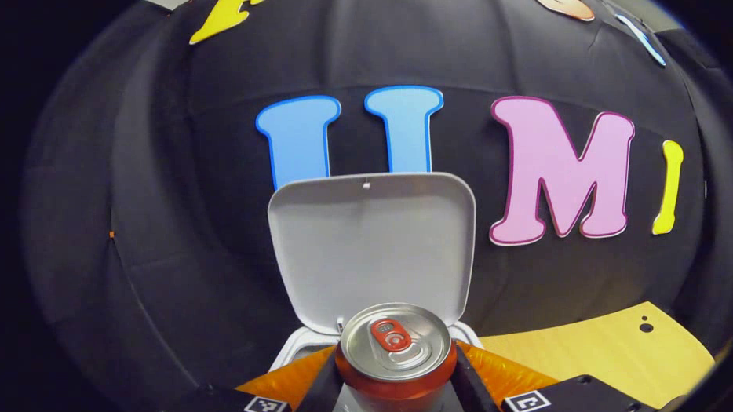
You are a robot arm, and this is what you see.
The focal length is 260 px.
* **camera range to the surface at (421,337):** 4in
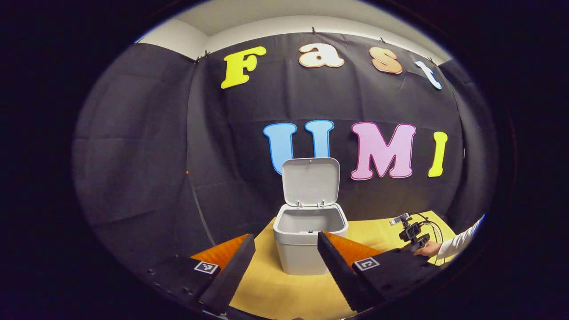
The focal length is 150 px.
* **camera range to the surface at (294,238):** 13in
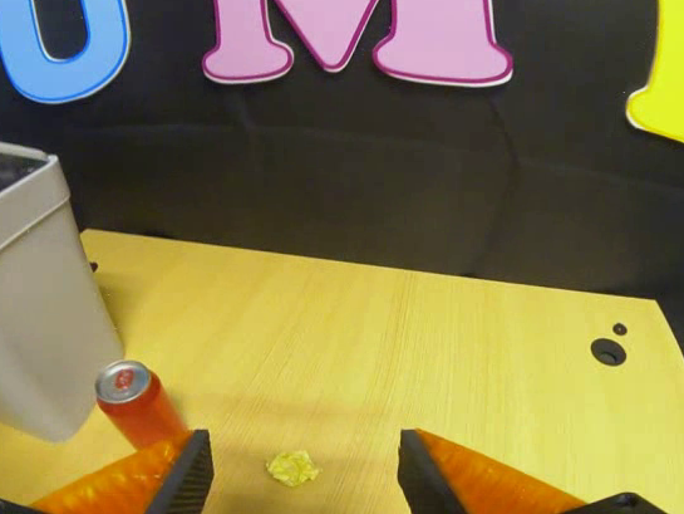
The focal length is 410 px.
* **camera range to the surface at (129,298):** 21in
